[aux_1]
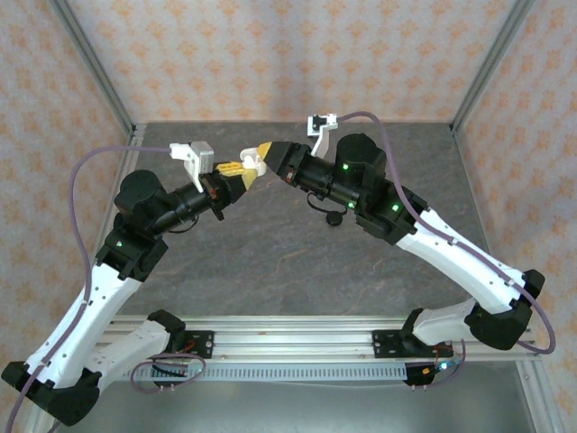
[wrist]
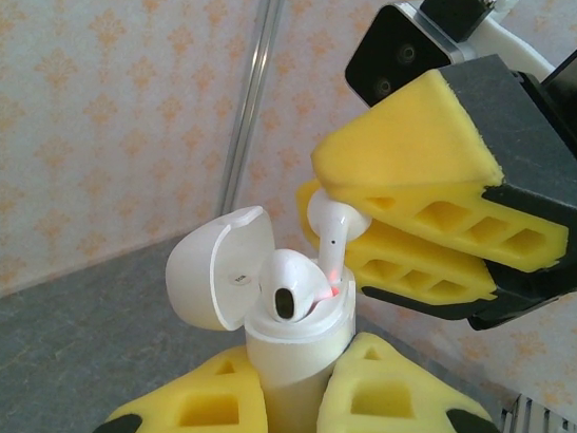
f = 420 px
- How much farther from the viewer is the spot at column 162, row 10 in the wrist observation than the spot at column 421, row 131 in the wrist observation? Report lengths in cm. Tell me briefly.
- 57.1 cm.
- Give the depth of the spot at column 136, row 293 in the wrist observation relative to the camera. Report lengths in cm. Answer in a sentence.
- Its depth is about 72.1 cm.
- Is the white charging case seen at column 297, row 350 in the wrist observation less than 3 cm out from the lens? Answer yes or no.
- no
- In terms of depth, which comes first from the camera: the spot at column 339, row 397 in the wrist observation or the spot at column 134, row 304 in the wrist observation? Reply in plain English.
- The spot at column 339, row 397 in the wrist observation, by the look of it.
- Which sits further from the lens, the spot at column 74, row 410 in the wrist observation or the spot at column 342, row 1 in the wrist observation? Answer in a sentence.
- I'd go with the spot at column 342, row 1 in the wrist observation.
